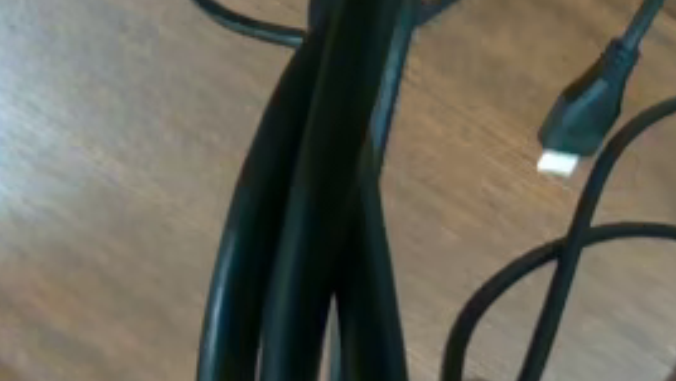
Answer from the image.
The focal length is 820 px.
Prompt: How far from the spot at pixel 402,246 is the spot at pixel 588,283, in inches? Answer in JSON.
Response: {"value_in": 3.2}

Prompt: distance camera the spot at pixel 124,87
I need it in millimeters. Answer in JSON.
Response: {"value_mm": 376}

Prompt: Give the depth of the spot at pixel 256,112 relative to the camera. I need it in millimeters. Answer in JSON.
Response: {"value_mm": 365}

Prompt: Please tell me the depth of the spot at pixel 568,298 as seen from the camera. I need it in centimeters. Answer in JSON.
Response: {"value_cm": 34.7}

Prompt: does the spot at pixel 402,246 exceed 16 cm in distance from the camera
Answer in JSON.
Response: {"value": true}

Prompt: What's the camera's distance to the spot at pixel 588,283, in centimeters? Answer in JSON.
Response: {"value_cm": 34.5}

